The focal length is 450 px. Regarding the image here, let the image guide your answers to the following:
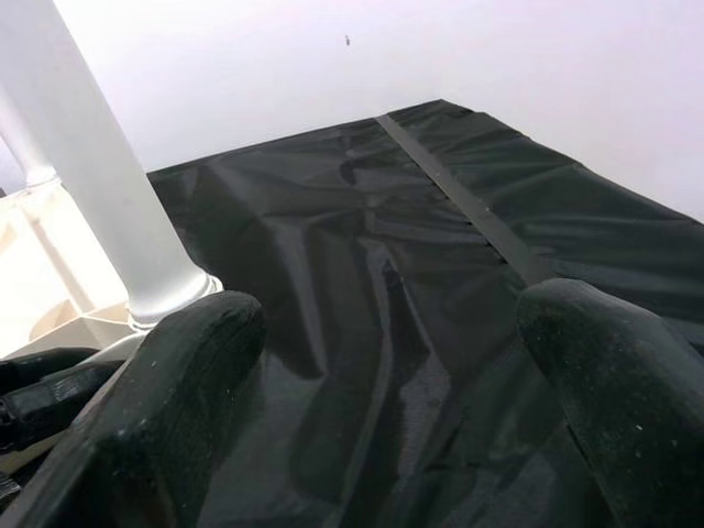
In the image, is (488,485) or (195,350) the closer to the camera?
(195,350)

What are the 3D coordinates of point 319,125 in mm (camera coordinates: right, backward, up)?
(-50, -676, 201)

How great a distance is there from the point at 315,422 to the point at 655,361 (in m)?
0.189

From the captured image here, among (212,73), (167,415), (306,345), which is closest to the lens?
(167,415)

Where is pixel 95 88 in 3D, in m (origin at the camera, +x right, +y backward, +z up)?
(-0.139, -0.237, 0.091)

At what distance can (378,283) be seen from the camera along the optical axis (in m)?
0.322

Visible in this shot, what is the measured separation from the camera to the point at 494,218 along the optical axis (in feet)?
1.215

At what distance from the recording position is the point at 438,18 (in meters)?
0.620

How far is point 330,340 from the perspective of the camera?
0.280 metres

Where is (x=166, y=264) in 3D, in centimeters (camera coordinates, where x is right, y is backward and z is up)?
(-11.2, -26.7, -0.4)

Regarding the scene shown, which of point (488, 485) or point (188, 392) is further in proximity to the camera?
point (488, 485)

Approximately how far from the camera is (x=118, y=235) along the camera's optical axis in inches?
9.84

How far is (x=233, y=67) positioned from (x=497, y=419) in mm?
597

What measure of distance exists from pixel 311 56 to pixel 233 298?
2.030 feet

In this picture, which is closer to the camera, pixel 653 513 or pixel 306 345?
pixel 653 513

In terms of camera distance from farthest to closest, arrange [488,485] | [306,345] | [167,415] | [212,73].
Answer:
1. [212,73]
2. [306,345]
3. [488,485]
4. [167,415]

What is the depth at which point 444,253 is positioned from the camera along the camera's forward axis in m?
0.341

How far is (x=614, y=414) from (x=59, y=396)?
0.209 metres

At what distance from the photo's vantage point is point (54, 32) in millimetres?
217

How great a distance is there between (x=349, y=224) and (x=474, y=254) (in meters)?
0.125

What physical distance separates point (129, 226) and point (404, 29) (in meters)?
0.522

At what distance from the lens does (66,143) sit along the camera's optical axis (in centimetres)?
22.7

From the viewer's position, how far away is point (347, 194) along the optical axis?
1.522 feet
